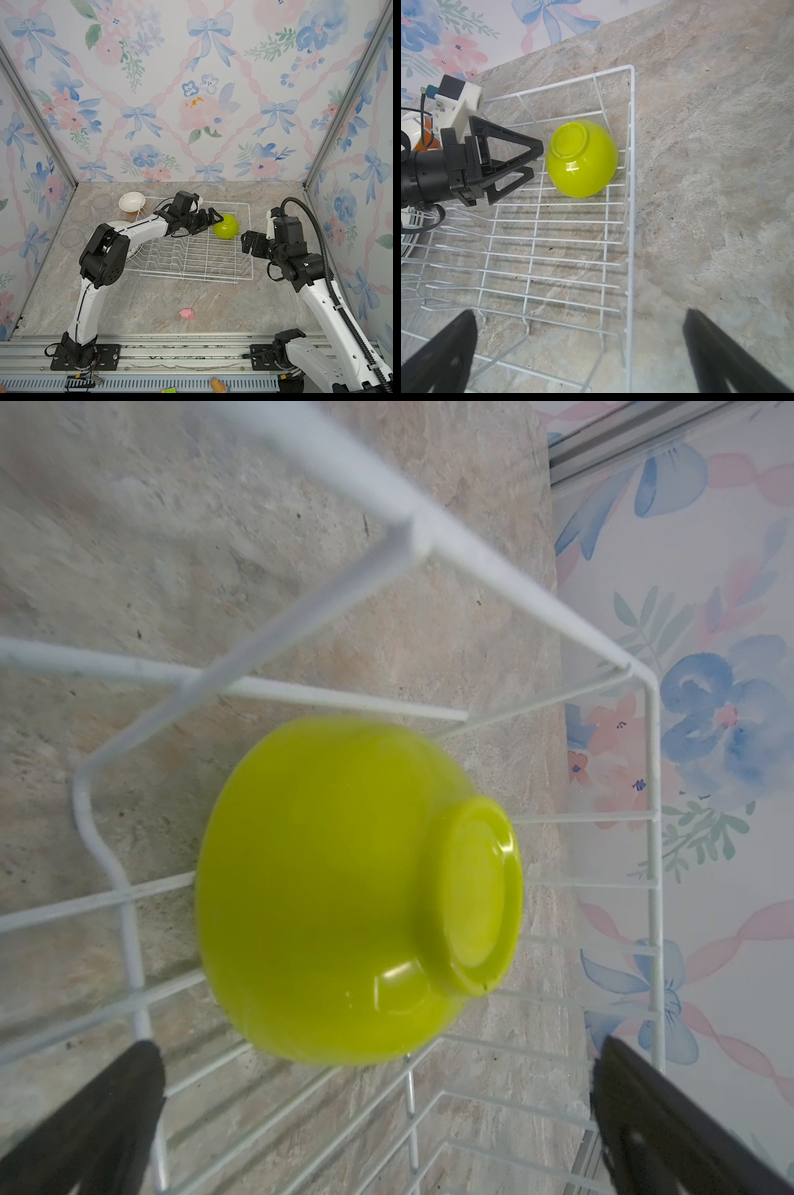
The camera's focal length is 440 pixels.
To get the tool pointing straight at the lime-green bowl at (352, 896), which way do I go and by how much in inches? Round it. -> left by 0 inches, up by 1 inch
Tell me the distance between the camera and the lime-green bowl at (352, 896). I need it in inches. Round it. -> about 4 inches
